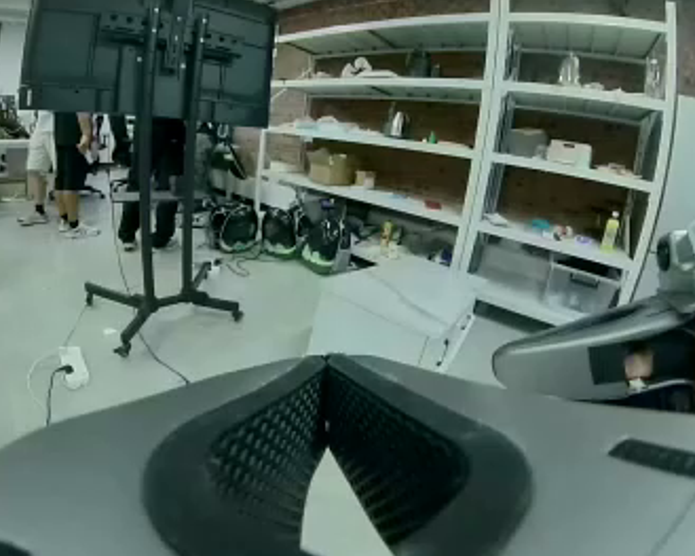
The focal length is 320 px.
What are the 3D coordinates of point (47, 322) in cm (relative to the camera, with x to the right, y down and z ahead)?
(-143.8, 29.6, 121.4)

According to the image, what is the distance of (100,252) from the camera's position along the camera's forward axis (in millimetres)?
2002

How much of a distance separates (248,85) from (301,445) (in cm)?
172.8

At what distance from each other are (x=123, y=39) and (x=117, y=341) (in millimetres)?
1364

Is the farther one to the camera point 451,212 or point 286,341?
point 451,212

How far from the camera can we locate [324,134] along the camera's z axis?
7.688 ft

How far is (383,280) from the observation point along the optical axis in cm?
148.2

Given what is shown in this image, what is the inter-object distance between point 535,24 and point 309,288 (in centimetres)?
220.6

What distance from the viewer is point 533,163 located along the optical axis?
1672mm

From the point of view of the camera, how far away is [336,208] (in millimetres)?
2498

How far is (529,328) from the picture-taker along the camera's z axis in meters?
2.091

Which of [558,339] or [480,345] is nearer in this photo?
[558,339]

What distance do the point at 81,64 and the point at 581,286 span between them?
2850 millimetres

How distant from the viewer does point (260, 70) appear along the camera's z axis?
4.633 feet

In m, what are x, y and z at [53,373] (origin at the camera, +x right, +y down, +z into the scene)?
(-1.123, 0.438, 0.983)

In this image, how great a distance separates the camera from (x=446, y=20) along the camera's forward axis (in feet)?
5.256

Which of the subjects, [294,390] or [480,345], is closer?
[294,390]
